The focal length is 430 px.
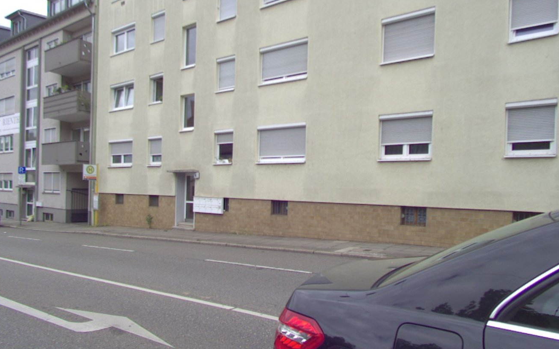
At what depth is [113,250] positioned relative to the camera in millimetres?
12325

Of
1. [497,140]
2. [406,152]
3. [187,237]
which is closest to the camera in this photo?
[497,140]

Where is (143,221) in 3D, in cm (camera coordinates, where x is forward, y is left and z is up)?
(2042, 666, -223)

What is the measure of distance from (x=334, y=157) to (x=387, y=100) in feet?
7.94

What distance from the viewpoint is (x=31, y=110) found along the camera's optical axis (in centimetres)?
2971

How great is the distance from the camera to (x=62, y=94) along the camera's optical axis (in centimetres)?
2374

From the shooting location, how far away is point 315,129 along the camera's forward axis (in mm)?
14710

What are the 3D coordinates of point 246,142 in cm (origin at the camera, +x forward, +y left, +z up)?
(1658, 130, 120)

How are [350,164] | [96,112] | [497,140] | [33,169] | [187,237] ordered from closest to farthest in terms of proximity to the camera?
[497,140] < [350,164] < [187,237] < [96,112] < [33,169]

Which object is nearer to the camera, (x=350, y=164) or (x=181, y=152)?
(x=350, y=164)

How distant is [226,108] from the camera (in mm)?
17288

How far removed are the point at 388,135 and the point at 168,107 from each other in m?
10.6

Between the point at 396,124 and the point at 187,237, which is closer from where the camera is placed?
the point at 396,124

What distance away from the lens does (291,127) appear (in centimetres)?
1537

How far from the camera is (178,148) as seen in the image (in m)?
19.0

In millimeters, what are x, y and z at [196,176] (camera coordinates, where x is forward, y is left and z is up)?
(18033, 3547, -77)

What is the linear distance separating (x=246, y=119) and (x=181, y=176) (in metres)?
4.63

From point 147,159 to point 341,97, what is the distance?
10602 mm

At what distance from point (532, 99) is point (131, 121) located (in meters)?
17.2

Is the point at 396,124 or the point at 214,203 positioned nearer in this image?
the point at 396,124

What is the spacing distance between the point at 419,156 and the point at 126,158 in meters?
15.3

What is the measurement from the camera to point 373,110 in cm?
1351

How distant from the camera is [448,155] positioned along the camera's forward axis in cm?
1208
